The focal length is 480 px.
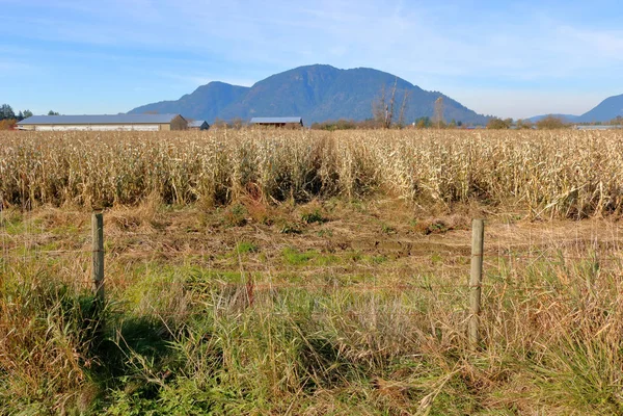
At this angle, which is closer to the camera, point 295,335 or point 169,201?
point 295,335

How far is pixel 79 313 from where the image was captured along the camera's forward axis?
3.54 meters

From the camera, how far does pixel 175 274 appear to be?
16.4 feet

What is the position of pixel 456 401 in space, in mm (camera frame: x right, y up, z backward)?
(974, -1303, -3260)

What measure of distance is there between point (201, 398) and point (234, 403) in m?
0.24

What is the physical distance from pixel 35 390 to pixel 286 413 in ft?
5.67

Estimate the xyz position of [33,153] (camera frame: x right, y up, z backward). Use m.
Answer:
(-6.44, 1.26, -11.23)

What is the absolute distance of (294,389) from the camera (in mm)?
3354

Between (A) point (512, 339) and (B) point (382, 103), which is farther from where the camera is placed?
(B) point (382, 103)

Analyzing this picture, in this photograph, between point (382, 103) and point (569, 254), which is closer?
point (569, 254)

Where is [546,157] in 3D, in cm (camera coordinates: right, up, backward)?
(505, 108, -1040)

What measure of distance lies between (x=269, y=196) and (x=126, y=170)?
10.7 feet

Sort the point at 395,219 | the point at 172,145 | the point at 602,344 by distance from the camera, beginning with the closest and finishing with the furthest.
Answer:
the point at 602,344
the point at 395,219
the point at 172,145

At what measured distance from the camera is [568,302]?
3529 mm

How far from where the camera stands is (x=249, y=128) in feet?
54.9

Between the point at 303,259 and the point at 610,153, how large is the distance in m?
7.61

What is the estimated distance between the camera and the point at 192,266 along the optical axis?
6.00 meters

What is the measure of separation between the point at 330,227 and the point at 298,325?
549 centimetres

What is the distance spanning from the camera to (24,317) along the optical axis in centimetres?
342

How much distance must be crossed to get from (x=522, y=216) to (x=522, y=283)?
6487mm

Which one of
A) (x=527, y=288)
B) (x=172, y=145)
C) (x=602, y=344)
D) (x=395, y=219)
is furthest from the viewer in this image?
(x=172, y=145)

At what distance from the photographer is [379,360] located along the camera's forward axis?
3596mm

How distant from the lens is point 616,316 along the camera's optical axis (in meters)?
3.32
